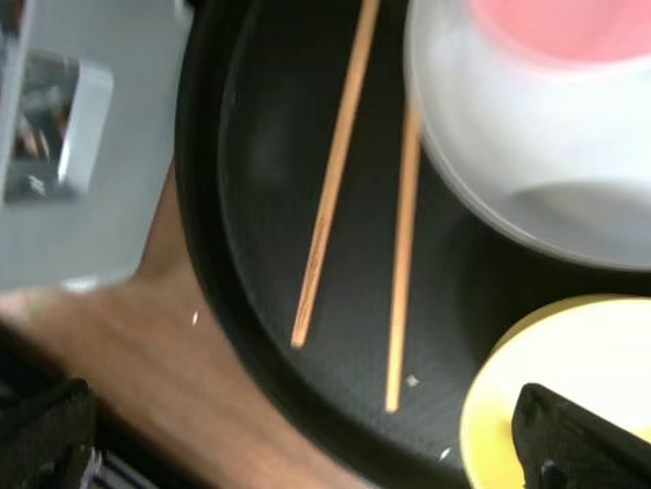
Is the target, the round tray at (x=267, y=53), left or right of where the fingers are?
The round tray at (x=267, y=53) is positioned to the gripper's left.
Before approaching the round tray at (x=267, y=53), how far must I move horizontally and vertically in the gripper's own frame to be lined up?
The sideways and vertical offset from the gripper's axis to the round tray at (x=267, y=53) is 1.9 centimetres left and 6.6 centimetres up.
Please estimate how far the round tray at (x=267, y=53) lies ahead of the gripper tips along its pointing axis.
Ignoring sideways offset, the round tray at (x=267, y=53) is ahead of the fingertips along the gripper's axis by 17.6 centimetres.
